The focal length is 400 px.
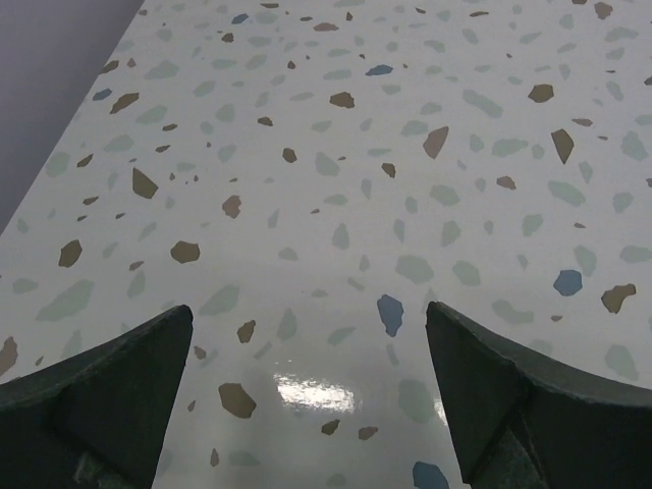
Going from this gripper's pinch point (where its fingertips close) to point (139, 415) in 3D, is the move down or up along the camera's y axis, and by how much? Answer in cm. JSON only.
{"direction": "down", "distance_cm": 2.1}

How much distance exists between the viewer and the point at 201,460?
175mm

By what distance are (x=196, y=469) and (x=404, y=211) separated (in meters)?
0.164

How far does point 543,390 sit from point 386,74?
0.259 m

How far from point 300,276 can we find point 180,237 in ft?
0.261

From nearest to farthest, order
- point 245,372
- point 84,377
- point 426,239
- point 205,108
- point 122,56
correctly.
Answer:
point 84,377 < point 245,372 < point 426,239 < point 205,108 < point 122,56

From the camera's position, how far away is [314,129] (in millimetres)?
266

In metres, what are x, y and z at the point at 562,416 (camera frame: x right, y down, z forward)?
(0.039, 0.029, 0.067)

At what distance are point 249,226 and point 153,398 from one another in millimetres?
131

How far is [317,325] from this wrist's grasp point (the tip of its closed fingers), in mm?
53

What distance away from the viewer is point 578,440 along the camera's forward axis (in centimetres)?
6.3

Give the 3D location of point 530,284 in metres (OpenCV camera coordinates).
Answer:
(0.098, 0.018, 0.196)

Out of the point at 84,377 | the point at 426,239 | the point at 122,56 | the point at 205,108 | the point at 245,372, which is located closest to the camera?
the point at 84,377

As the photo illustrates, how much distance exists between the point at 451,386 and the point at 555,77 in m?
0.236

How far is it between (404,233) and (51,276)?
21.0 cm

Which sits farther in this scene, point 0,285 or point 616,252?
point 0,285

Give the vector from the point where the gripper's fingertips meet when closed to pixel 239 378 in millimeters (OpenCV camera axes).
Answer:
(-37, 39, 43)

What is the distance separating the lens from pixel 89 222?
252mm

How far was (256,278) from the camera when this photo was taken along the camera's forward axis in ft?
0.712

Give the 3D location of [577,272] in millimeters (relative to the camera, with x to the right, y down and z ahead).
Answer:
(122, 12, 196)

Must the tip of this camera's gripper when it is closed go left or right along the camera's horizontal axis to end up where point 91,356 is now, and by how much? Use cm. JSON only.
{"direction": "left", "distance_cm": 5.1}

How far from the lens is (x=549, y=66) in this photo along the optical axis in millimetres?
268

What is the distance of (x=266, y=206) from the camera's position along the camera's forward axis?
9.45 inches

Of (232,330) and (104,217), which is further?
(104,217)

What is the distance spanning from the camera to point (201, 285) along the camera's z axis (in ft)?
0.719

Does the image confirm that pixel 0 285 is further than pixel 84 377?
Yes

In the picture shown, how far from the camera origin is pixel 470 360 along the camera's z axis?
109 millimetres
